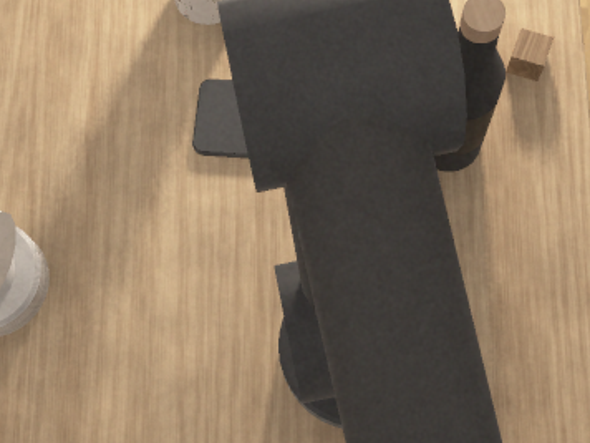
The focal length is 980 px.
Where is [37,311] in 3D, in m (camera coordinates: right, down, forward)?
(-0.236, 0.082, 0.882)

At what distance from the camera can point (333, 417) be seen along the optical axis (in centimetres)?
81.2

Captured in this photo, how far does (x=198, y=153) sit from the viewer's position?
3.042 ft

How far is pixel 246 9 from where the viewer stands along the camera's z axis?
51.8cm

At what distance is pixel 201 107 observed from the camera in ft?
3.07

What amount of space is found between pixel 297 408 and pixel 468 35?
349mm

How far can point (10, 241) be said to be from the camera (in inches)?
31.58

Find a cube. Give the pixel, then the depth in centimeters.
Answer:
(529, 55), 91.3 centimeters

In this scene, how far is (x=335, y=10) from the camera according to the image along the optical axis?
508mm

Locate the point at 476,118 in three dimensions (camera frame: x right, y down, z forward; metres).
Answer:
(0.147, -0.083, 0.805)

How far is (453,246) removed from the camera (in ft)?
1.71

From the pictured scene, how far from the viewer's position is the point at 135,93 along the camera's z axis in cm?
95.3
